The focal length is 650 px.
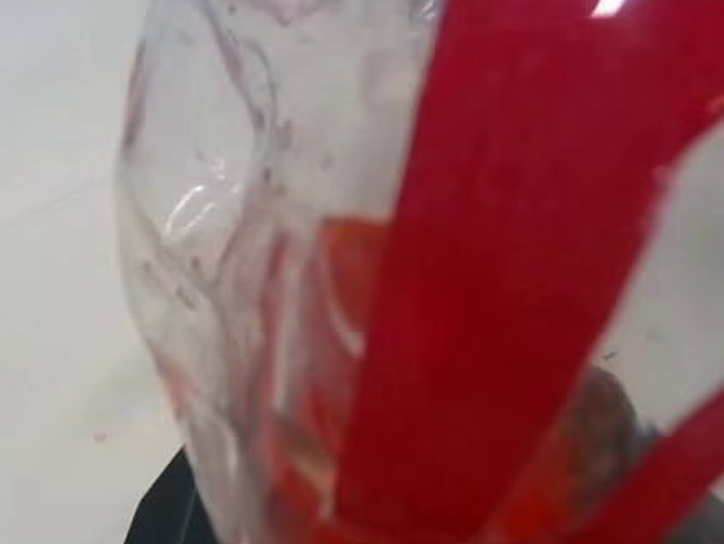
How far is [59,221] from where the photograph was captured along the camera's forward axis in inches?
10.41

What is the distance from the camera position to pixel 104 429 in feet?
0.644

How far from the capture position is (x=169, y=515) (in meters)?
0.067

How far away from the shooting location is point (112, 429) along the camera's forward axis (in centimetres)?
19.6
